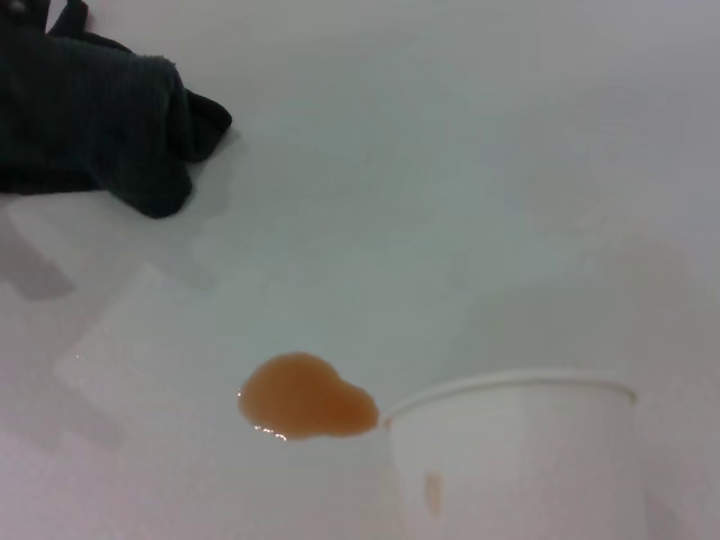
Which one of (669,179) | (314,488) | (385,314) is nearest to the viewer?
(314,488)

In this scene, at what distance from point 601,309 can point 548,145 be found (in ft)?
0.28

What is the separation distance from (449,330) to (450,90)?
12.9 cm

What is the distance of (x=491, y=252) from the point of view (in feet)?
0.90

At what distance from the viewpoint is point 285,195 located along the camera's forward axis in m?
0.29

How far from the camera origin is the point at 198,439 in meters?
0.23

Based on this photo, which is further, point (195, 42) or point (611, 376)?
point (195, 42)

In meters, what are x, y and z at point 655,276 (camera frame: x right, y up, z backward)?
(0.114, -0.002, -0.272)

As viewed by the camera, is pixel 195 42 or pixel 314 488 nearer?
pixel 314 488

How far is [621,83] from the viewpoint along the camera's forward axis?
0.33 m

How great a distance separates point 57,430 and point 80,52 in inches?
5.64

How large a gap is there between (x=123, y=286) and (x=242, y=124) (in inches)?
3.70

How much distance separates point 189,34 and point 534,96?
0.563 ft

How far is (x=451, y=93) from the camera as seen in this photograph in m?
0.32

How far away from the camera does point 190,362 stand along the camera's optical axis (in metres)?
0.24

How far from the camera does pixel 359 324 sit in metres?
0.26

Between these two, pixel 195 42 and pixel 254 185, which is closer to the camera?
pixel 254 185

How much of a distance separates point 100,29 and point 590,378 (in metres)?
0.28

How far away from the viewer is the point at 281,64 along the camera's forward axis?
0.33m

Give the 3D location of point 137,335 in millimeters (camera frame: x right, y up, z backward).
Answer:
(-84, -23, -250)

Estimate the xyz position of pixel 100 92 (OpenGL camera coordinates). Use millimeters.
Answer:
(-101, 68, -260)

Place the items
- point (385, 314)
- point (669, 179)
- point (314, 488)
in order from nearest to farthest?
point (314, 488)
point (385, 314)
point (669, 179)

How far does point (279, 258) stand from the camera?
270mm
